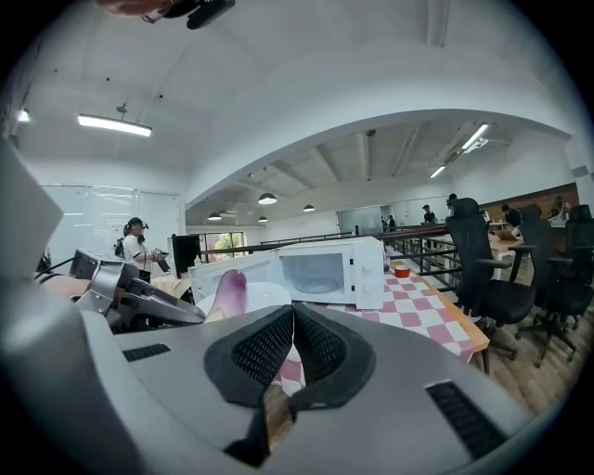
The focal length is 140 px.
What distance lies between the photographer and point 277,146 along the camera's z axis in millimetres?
1607

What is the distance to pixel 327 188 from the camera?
206.58 inches

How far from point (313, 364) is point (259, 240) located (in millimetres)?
5662

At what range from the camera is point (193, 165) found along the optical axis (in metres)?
2.714

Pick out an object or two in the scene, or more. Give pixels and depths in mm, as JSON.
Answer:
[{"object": "white microwave", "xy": [328, 270], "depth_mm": 754}, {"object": "small red bowl", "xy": [400, 270], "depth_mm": 675}]

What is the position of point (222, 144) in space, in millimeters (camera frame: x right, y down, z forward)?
(-1360, -1670, 2155)

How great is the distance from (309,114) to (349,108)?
478 millimetres

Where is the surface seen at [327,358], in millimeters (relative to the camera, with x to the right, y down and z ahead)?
(18, 70, 63)

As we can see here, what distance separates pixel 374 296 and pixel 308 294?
0.878 feet

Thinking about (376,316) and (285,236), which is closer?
(376,316)

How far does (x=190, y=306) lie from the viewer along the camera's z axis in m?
0.142

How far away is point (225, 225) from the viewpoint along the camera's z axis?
531.0cm

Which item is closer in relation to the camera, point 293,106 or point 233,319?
point 233,319

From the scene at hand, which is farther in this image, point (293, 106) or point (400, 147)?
point (400, 147)

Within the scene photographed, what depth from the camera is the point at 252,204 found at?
5480 millimetres

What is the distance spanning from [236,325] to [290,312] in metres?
0.041

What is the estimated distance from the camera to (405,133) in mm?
2514

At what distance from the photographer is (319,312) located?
91 millimetres
